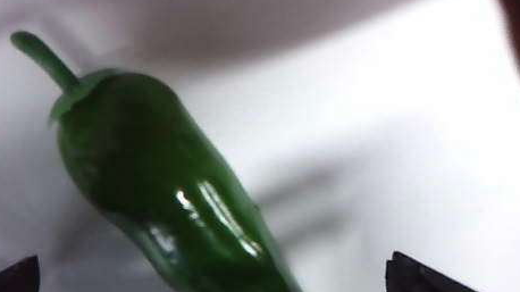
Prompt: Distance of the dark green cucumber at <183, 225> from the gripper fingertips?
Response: 0.022 metres

